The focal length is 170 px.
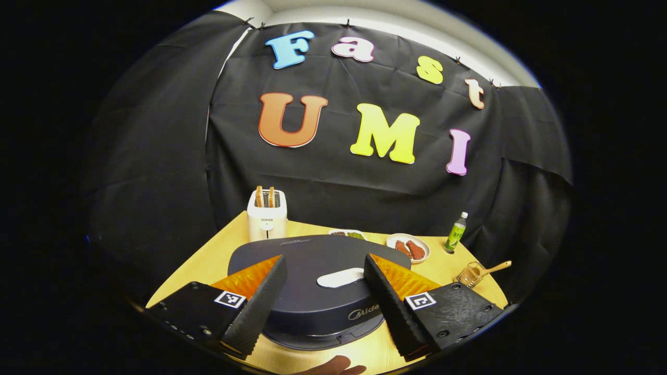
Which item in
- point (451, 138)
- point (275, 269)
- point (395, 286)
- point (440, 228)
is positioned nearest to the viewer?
point (395, 286)

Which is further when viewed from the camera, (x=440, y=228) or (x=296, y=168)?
(x=440, y=228)

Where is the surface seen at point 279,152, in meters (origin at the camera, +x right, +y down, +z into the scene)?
(-0.249, -0.200, 0.732)

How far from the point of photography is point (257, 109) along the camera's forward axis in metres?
0.651

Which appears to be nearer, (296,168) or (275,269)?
(275,269)

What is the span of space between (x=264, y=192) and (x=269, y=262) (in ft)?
1.503

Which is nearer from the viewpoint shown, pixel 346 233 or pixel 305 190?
pixel 346 233

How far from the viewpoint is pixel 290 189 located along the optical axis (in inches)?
31.08

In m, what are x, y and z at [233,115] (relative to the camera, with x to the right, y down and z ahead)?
(-0.480, -0.411, 0.623)

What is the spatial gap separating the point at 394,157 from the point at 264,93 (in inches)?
29.89

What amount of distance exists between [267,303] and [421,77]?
3.748 feet

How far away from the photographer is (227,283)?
80 mm

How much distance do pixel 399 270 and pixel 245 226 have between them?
635 mm

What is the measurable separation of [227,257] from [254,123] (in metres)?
0.657

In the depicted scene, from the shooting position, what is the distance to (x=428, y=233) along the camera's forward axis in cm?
90.8

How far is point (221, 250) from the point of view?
414 mm

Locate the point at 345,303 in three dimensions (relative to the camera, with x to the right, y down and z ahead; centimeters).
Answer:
(1.0, 9.9, 9.9)

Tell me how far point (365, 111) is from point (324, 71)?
33.2 centimetres

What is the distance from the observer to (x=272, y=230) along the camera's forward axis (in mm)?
444

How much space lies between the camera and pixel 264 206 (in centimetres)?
49.3

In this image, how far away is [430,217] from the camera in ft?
2.892

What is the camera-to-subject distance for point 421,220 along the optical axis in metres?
0.889

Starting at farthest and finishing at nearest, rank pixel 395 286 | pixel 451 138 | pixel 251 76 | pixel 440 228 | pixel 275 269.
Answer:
pixel 440 228 → pixel 451 138 → pixel 251 76 → pixel 275 269 → pixel 395 286
